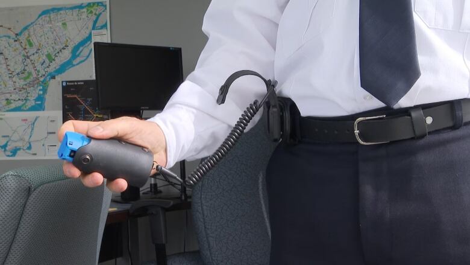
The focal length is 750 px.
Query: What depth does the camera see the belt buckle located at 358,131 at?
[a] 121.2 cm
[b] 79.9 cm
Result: a
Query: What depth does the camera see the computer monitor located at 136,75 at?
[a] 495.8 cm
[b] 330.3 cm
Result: b
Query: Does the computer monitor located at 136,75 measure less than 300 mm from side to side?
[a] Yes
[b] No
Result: b
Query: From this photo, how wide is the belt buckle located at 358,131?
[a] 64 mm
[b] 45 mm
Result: b
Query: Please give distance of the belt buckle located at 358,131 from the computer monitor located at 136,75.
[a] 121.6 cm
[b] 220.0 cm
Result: b
